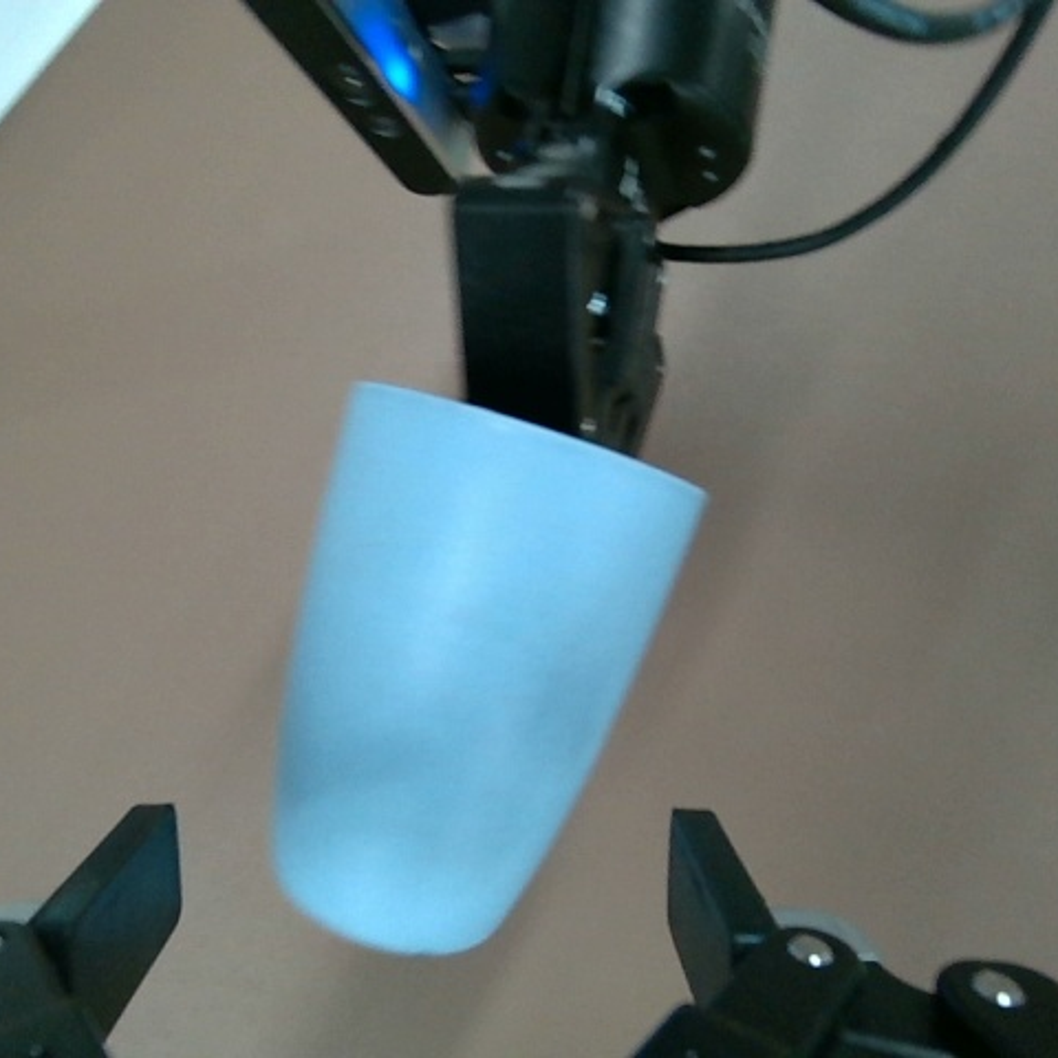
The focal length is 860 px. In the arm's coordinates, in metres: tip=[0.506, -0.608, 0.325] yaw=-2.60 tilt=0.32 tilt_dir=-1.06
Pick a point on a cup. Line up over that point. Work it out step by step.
Cup: pixel (497, 556)
Spot straight below the gripper: (424, 858)
Gap right in the image ≈ 0.015 m
Gap up in the image ≈ 0.055 m
Image right, in the arm's axes = (cos(yaw), sin(yaw)) = (cos(-2.60), sin(-2.60)) = (-0.857, -0.516)
Image up, in the arm's axes = (-sin(yaw), cos(yaw)) = (0.516, -0.857)
Move = gap right × image right + gap up × image up = 0.015 × (-0.857, -0.516) + 0.055 × (0.516, -0.857) = (0.016, -0.055) m
Target = tip + move = (0.506, -0.608) + (0.016, -0.055) = (0.522, -0.663) m
Distance to move = √(0.016² + (-0.055)²) = 0.057 m
Lined up to begin with (within 0.02 m)? 0.057 ≥ 0.02, so no
